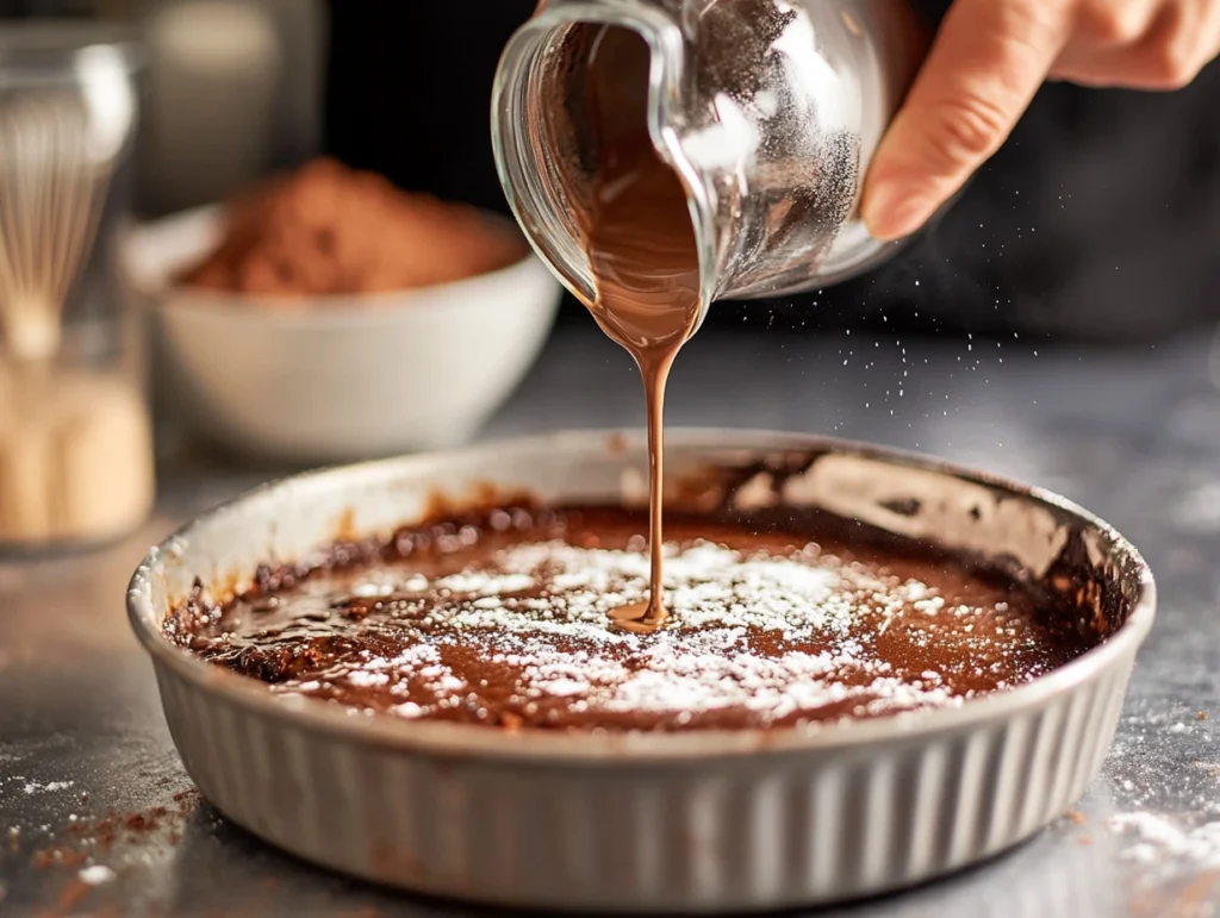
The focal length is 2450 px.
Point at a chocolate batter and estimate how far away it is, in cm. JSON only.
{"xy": [582, 675], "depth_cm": 58.4}
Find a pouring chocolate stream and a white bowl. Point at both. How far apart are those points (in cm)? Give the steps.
Pouring chocolate stream: pixel (640, 262), depth ≈ 59.6 cm
White bowl: pixel (334, 354), depth ≈ 80.7 cm
Offset in the image plane ≈ 9.9 cm
Depth offset = 80.7 − 59.6 = 21.1 cm
Straight-line distance = √(offset in the image plane² + depth offset²) = √(9.9² + 21.1²) = 23.3 cm
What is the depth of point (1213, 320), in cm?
95.9
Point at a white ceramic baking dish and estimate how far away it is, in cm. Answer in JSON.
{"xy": [655, 781], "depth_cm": 50.0}
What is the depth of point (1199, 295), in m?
0.94
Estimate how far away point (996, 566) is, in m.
0.66
